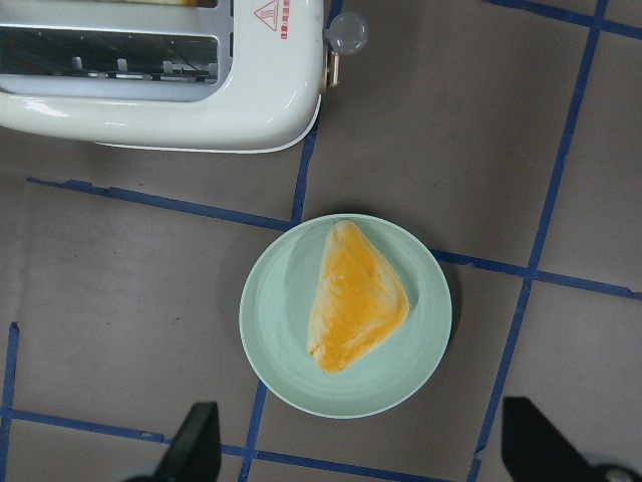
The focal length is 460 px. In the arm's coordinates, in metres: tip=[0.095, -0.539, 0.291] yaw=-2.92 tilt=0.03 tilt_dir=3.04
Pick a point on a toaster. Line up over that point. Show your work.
Toaster: at (158, 89)
Spot straight below the gripper: (329, 278)
Error right in the image ≈ -0.100 m
Error up in the image ≈ 0.136 m
Image right, in the arm's axes = (cos(yaw), sin(yaw)) = (cos(-2.92), sin(-2.92)) = (-0.976, -0.220)
Image up, in the arm's axes = (-sin(yaw), cos(yaw)) = (0.220, -0.976)
Move = error right × image right + error up × image up = -0.100 × (-0.976, -0.220) + 0.136 × (0.220, -0.976) = (0.128, -0.111) m
Target = tip + move = (0.095, -0.539) + (0.128, -0.111) = (0.223, -0.650) m
Length of the move = √(0.128² + (-0.111)²) = 0.169 m
Lined up to begin with (within 0.02 m)? 0.169 ≥ 0.02, so no
